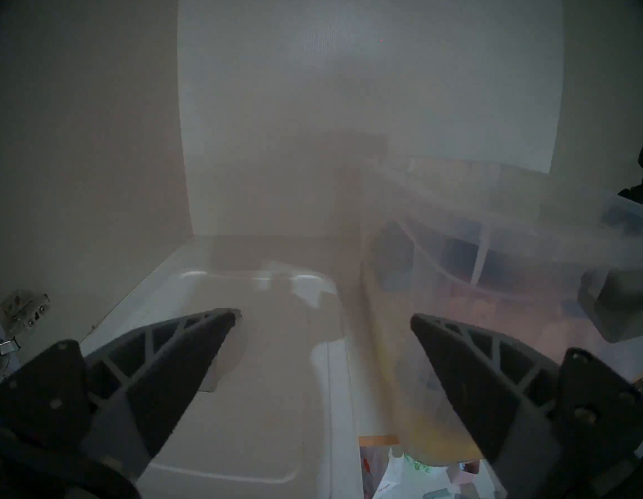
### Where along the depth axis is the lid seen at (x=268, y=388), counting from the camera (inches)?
10.8 in

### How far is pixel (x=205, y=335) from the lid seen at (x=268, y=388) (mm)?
217 mm

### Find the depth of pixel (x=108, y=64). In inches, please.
12.5 in

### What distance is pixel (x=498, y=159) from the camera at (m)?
0.645 m

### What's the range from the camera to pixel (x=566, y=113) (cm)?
56.3 cm

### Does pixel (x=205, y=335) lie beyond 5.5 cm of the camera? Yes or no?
Yes

